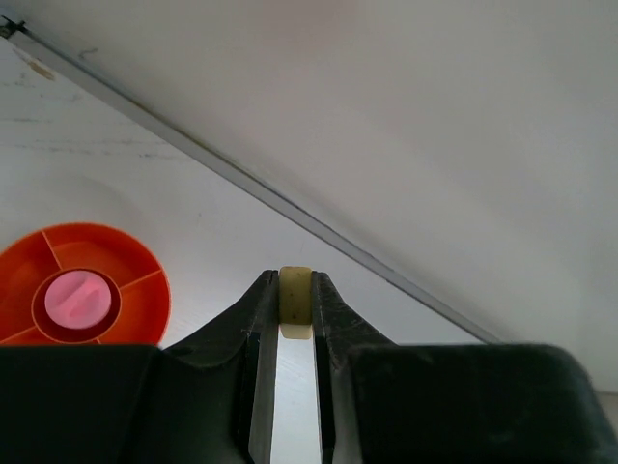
[INFO] depth of point [8, 245]: 383 millimeters
[INFO] measured distance point [319, 265] to point [467, 178]: 249 millimeters
[INFO] sensor-to-point [13, 207] distance: 392 millimeters
[INFO] point [345, 181] to point [439, 250] straight line: 167 millimeters
